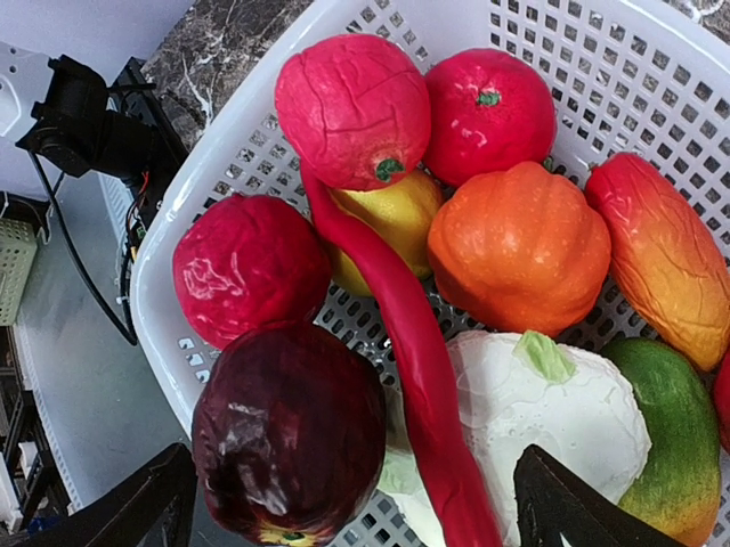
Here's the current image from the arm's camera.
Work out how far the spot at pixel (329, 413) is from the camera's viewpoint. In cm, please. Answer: The depth is 11.1 cm.
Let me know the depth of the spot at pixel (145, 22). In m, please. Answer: Its depth is about 0.410 m.
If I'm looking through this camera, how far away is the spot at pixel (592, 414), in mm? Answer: I'd say 107 mm.
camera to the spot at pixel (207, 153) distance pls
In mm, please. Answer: That's 170 mm.
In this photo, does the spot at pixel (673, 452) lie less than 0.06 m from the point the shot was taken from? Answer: no
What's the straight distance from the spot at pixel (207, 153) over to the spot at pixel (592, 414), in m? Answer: Looks like 0.191 m.
